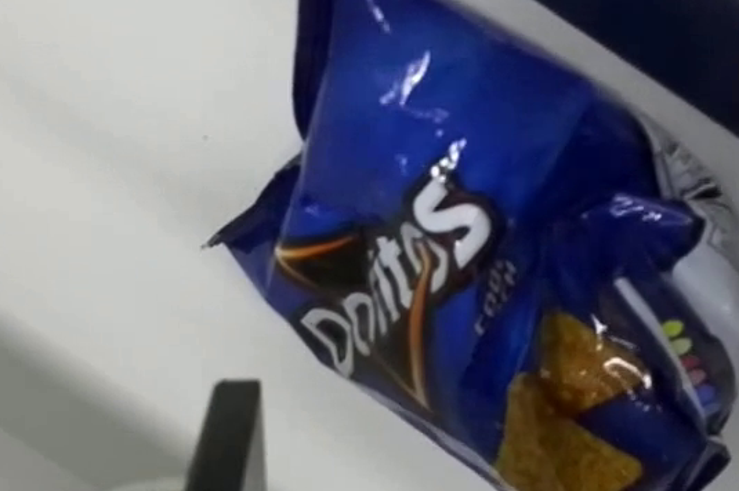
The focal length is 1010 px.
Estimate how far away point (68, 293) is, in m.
0.364
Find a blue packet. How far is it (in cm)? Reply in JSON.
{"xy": [484, 237], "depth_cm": 20.7}
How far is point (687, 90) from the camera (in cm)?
21.4
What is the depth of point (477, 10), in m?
0.216
